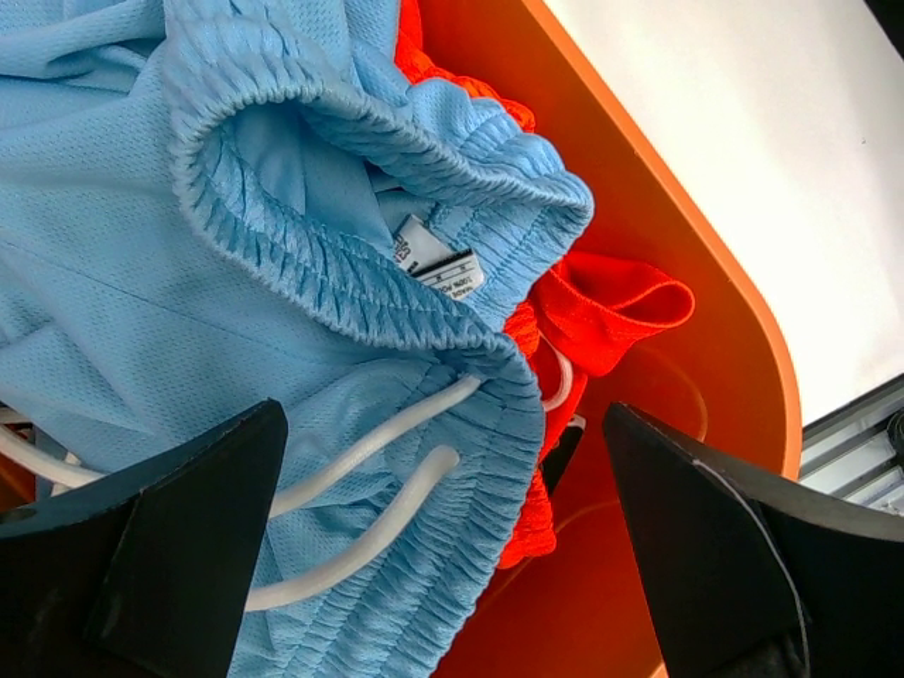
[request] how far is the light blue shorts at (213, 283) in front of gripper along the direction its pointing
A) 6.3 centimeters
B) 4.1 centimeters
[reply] B
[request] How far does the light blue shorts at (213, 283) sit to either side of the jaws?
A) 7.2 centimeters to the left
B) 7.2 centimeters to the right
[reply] A
